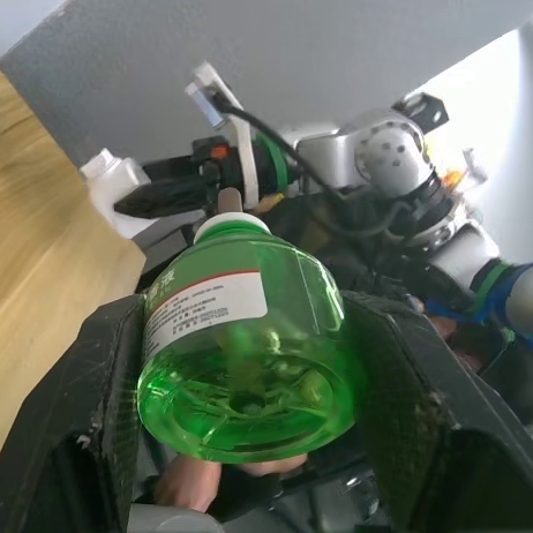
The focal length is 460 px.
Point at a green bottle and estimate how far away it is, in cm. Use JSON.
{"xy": [244, 352], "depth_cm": 7.2}
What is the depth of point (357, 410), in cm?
8.1
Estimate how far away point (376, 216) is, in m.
0.363
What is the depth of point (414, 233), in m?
0.364
